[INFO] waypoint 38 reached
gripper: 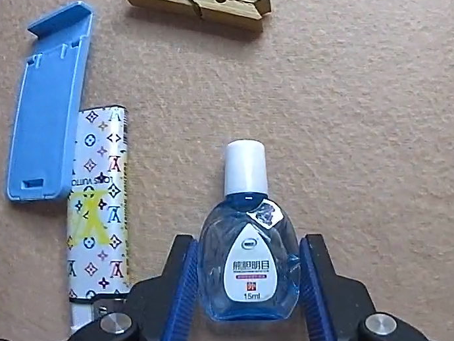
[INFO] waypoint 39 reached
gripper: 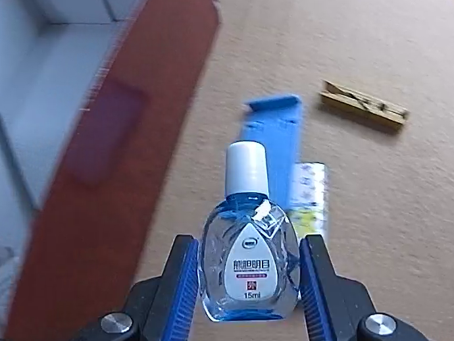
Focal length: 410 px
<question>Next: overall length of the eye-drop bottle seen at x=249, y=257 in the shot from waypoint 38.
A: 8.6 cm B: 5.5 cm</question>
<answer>B</answer>
